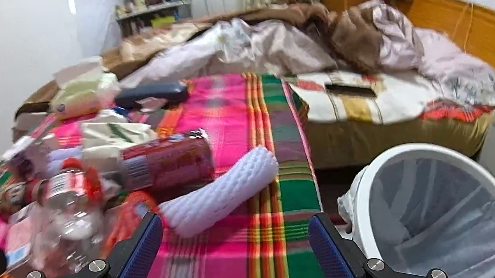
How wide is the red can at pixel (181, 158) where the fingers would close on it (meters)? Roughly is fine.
0.05 meters
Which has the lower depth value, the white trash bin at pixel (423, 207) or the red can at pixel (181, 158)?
The red can
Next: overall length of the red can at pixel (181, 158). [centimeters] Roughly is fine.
8 centimeters
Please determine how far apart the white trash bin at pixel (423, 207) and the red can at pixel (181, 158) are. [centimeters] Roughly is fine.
34 centimeters
